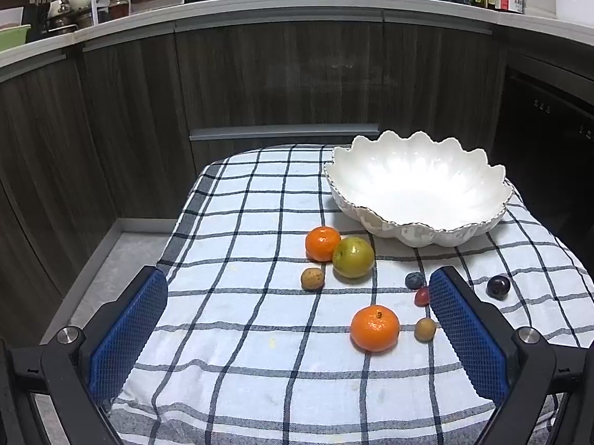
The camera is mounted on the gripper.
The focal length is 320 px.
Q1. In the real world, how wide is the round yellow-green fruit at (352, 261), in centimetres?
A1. 4.6

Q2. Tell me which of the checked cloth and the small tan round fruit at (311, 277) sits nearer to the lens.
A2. checked cloth

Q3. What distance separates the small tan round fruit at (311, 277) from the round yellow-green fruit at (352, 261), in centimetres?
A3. 4.8

